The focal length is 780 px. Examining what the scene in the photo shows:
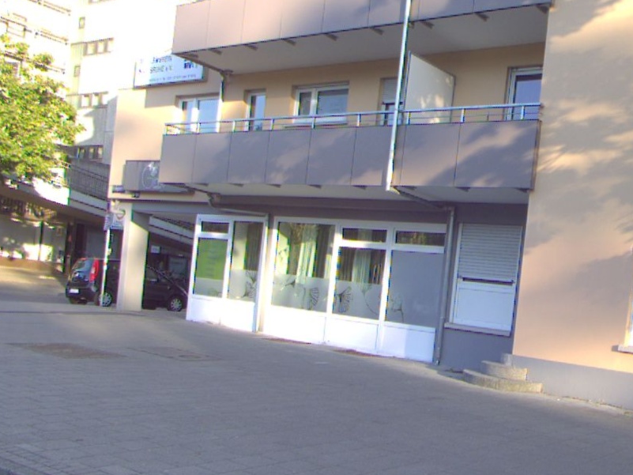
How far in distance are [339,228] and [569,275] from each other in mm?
6601

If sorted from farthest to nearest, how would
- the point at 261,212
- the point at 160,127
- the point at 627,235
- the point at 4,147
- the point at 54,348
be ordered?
the point at 4,147, the point at 160,127, the point at 261,212, the point at 54,348, the point at 627,235

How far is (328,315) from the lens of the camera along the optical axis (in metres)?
16.9

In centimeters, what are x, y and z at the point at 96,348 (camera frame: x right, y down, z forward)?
(-338, 171, 1315)

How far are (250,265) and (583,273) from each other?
10.1 metres

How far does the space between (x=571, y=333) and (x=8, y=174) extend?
94.1 feet

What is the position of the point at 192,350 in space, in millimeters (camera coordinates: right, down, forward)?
(-2050, 1862, 13816)

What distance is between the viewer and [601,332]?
1071 cm

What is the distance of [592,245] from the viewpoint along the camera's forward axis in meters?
11.0

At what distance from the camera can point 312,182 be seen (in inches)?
592

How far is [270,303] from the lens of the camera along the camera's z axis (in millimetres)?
18195

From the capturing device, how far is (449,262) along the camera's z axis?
47.2 ft

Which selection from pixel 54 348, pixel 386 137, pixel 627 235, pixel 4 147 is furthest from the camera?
pixel 4 147

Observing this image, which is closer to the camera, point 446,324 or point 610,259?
point 610,259

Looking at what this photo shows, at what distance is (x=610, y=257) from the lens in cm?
1074

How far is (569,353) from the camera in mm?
11055

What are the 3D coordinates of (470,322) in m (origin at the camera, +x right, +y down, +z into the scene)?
(2.84, 1.50, 14.15)

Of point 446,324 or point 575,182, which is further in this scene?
point 446,324

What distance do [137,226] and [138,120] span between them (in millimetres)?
2685

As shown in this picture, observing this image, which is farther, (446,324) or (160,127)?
(160,127)

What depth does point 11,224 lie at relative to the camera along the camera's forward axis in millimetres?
52305

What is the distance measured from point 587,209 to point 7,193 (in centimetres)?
3586

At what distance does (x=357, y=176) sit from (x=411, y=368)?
11.4 feet
